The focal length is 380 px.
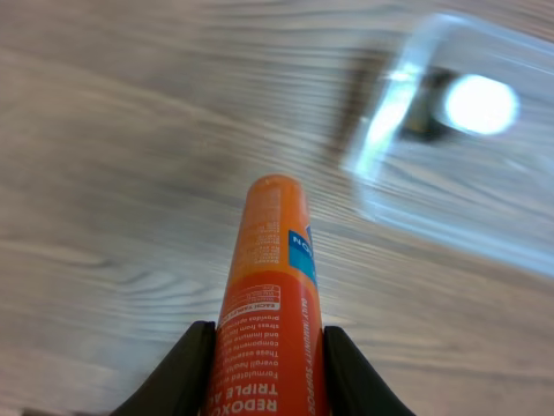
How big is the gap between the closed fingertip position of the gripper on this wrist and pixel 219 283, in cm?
27.4

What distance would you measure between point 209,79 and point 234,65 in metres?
0.024

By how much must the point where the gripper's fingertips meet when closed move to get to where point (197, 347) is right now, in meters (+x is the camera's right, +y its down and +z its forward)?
(-0.013, -0.005, -0.018)

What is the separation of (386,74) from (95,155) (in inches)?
10.28

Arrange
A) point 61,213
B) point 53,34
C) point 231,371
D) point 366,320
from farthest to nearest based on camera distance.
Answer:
point 366,320, point 61,213, point 53,34, point 231,371

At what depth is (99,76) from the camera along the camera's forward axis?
12.20 inches

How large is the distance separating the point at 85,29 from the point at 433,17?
0.284 metres

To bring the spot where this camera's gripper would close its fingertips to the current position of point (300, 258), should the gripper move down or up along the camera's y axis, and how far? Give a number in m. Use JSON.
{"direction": "up", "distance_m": 0.020}

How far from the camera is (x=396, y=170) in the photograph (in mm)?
339

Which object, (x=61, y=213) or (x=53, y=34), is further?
(x=61, y=213)

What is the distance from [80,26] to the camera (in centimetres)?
29.9

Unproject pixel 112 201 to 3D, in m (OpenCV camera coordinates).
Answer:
(-0.150, -0.006, 0.337)

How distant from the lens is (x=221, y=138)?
0.327 meters

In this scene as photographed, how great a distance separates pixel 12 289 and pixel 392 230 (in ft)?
1.221

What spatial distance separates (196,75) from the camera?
31.3 centimetres

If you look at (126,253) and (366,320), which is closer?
(126,253)

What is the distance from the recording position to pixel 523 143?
33.6 centimetres

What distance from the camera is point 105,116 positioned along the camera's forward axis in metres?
0.318

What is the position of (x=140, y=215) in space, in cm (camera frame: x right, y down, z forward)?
(-12.6, 0.7, 34.1)

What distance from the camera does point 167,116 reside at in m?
0.320

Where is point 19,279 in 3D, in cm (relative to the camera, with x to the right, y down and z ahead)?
(-25.0, 6.9, 35.3)

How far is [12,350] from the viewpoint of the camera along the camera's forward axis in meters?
0.373

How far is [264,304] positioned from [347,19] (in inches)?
11.35

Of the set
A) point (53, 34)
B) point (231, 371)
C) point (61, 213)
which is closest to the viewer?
point (231, 371)

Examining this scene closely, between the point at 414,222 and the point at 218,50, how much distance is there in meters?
0.232

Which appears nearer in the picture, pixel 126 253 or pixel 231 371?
pixel 231 371

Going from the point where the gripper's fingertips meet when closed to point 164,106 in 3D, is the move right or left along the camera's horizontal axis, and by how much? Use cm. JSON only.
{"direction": "left", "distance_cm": 9.3}
